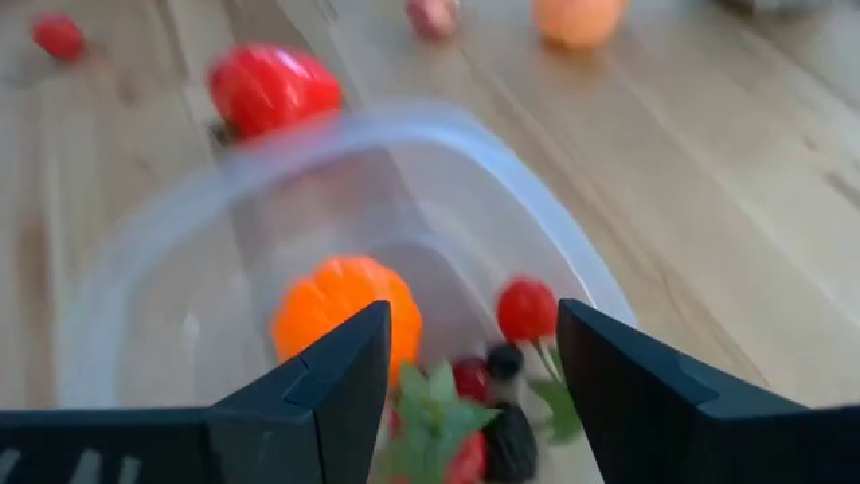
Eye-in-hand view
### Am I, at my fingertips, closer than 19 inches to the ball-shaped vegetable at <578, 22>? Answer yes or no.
Yes

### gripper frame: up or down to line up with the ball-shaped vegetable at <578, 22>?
Up

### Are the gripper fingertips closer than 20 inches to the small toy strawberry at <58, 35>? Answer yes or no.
Yes

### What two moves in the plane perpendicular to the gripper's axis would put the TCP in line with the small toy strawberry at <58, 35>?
Left 9.8 inches, up 3.3 inches

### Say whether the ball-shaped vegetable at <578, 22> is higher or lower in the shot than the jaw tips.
Higher

